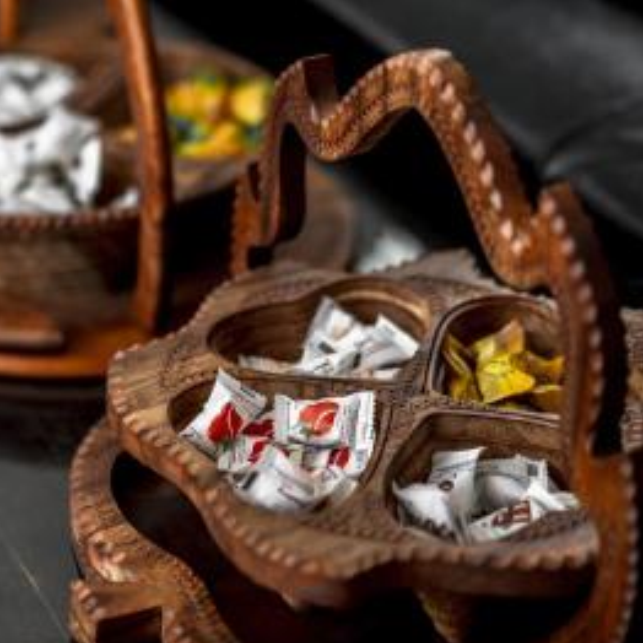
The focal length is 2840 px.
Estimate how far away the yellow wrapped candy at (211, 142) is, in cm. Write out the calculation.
Edge pixels: (182, 156), (241, 127)
Physical span ≈ 3.4 cm
Span in pixels = √((241 − 182)² + (156 − 127)²) = 66 px
Depth = focal length × physical span / span in pixels = 2840 × 3.4 / 66 = 146.3 cm
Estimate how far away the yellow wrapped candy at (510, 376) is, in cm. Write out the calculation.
Edge pixels: (479, 391), (535, 376)
Physical span ≈ 2.3 cm
Span in pixels = √((535 − 479)² + (391 − 376)²) = 58 px
Depth = focal length × physical span / span in pixels = 2840 × 2.3 / 58 = 112.6 cm
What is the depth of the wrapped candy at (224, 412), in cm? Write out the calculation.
Edge pixels: (245, 384), (201, 450)
Physical span ≈ 3.1 cm
Span in pixels = √((245 − 201)² + (450 − 384)²) = 79 px
Depth = focal length × physical span / span in pixels = 2840 × 3.1 / 79 = 111.4 cm
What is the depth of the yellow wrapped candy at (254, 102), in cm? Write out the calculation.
Edge pixels: (252, 78), (252, 127)
Physical span ≈ 2.6 cm
Span in pixels = 127 − 78 = 49 px
Depth = focal length × physical span / span in pixels = 2840 × 2.6 / 49 = 150.7 cm
